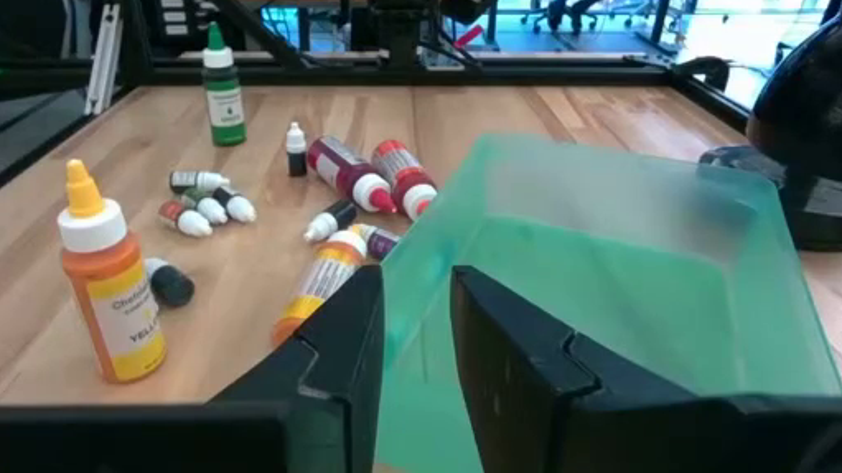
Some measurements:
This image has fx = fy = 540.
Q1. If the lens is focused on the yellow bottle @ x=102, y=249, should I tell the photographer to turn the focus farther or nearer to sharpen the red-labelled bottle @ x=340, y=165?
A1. Farther.

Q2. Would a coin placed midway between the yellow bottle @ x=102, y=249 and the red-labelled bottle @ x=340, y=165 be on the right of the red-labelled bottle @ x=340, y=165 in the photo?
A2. No.

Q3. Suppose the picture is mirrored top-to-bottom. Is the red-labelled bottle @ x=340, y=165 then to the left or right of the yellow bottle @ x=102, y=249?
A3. Right.

